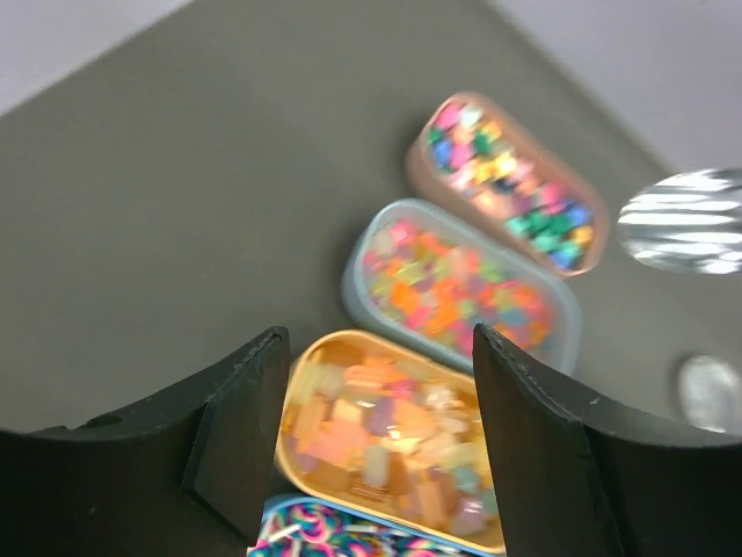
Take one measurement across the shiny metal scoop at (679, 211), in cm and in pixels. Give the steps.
Real size ≈ 5.7 cm
Edges: (679, 174), (679, 272)
Apparent size = 272 - 174 = 98 px
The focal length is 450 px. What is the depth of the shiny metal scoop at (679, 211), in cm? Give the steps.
Distance = focal length * real size / apparent size = 450 * 5.7 / 98 = 26.2 cm
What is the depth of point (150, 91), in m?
0.340
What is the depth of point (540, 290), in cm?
38.8
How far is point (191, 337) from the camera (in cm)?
29.8
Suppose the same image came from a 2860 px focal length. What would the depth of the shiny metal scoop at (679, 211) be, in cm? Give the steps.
Distance = focal length * real size / apparent size = 2860 * 5.7 / 98 = 166.3 cm
